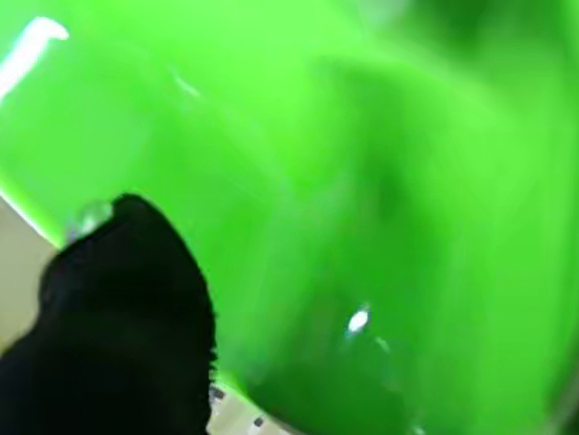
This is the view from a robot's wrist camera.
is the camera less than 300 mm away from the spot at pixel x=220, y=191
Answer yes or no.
yes
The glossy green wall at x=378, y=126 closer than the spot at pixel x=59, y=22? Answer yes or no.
yes
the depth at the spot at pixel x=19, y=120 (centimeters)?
16.1 cm
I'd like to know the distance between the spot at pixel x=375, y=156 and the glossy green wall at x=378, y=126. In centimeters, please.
0.5 cm
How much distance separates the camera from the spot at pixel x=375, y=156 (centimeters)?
13.6 cm
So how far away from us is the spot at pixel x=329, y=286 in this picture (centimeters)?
13.6 cm
